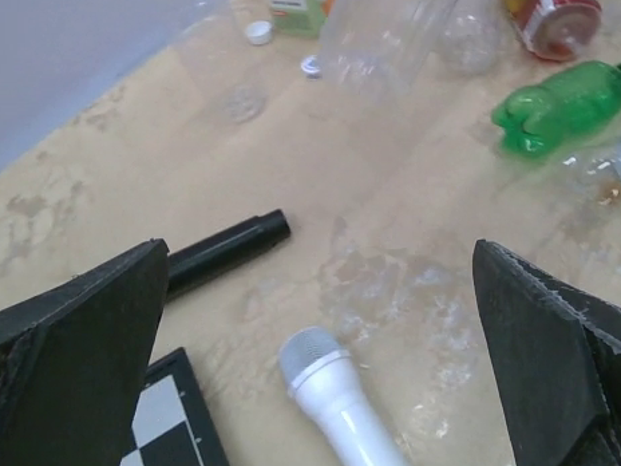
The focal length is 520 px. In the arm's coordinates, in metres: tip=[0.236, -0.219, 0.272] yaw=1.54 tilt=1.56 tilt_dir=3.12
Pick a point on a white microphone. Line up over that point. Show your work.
White microphone: pixel (319, 372)
Going straight down, the gripper lands at: (399, 446)
Error right in the picture ≈ -0.047 m
Error up in the picture ≈ 0.042 m
Picture right, in the arm's axes = (cos(yaw), sin(yaw)) = (cos(1.54), sin(1.54)) = (0.031, 1.000)
Picture up, in the arm's axes = (-sin(yaw), cos(yaw)) = (-1.000, 0.031)
Move = error right × picture right + error up × picture up = -0.047 × (0.031, 1.000) + 0.042 × (-1.000, 0.031) = (-0.043, -0.046) m
Target = tip + move = (0.236, -0.219) + (-0.043, -0.046) = (0.193, -0.265) m
Length of the move = √((-0.043)² + (-0.046)²) = 0.063 m
Lined up to begin with (within 0.02 m)? 0.063 ≥ 0.02, so no
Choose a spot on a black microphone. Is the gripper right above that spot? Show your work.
Black microphone: pixel (202, 261)
Going straight down, the gripper lands at: (399, 446)
Error right in the picture ≈ -0.151 m
Error up in the picture ≈ 0.142 m
Picture right, in the arm's axes = (cos(yaw), sin(yaw)) = (cos(1.54), sin(1.54)) = (0.031, 1.000)
Picture up, in the arm's axes = (-sin(yaw), cos(yaw)) = (-1.000, 0.031)
Move = error right × picture right + error up × picture up = -0.151 × (0.031, 1.000) + 0.142 × (-1.000, 0.031) = (-0.147, -0.147) m
Target = tip + move = (0.236, -0.219) + (-0.147, -0.147) = (0.089, -0.366) m
Length of the move = √((-0.147)² + (-0.147)²) = 0.208 m
Lined up (within 0.02 m)? 0.208 ≥ 0.02, so no
